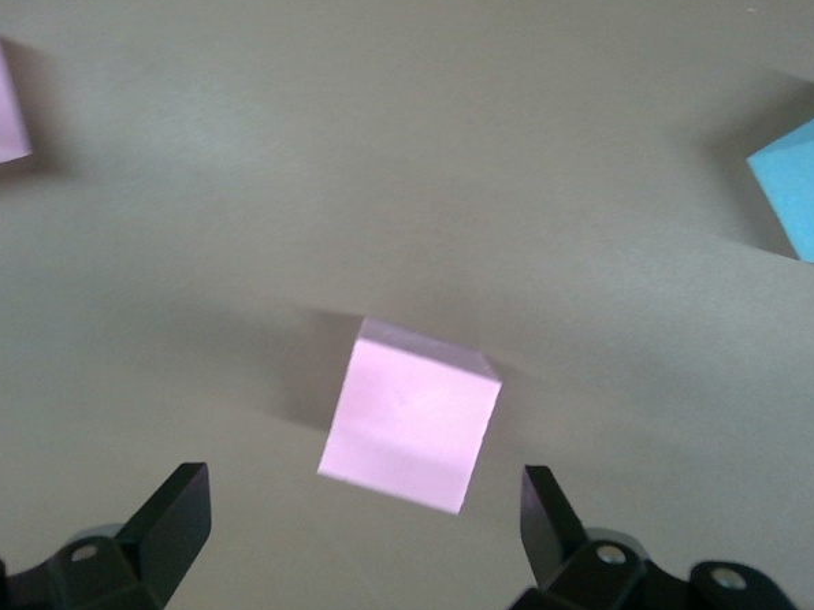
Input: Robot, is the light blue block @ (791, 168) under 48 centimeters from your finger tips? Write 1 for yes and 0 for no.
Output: 1
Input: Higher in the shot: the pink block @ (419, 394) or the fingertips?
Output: the pink block @ (419, 394)
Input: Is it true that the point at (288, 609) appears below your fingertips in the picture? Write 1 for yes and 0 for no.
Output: 1
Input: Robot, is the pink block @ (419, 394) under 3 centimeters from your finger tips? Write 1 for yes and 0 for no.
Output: 0
